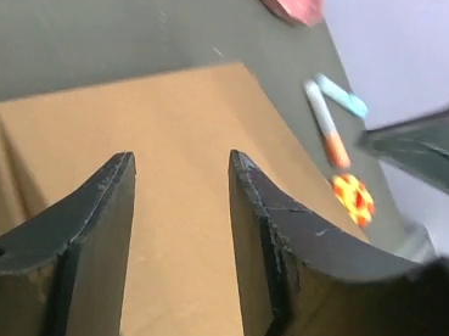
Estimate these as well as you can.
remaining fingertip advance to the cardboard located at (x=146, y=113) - 0.11 metres
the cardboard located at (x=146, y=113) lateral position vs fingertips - left by 0.02 metres
